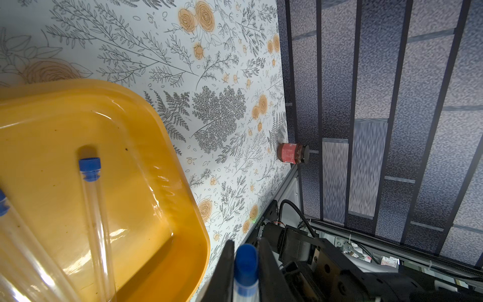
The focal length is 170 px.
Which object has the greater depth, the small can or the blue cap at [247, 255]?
small can

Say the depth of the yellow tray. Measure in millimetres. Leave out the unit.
154

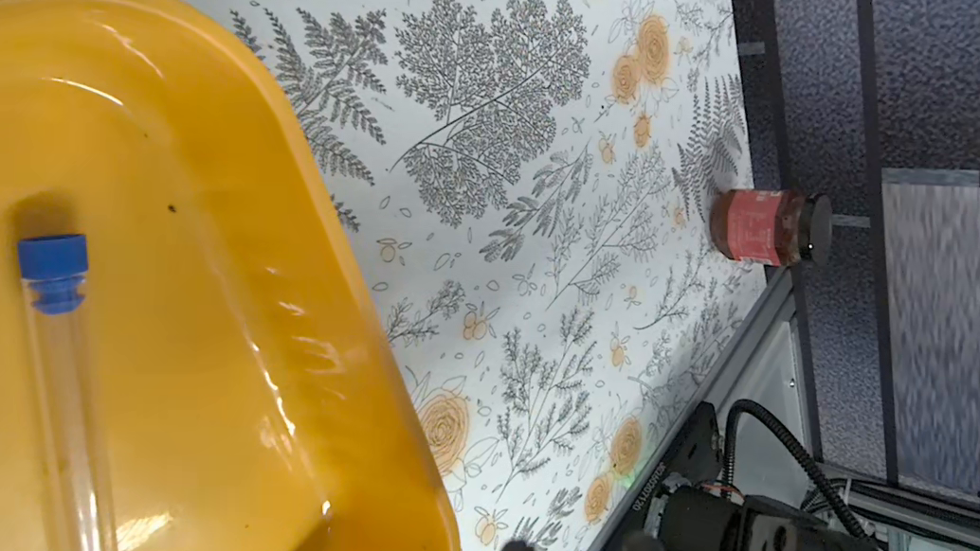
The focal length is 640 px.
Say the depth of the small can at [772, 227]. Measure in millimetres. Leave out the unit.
493

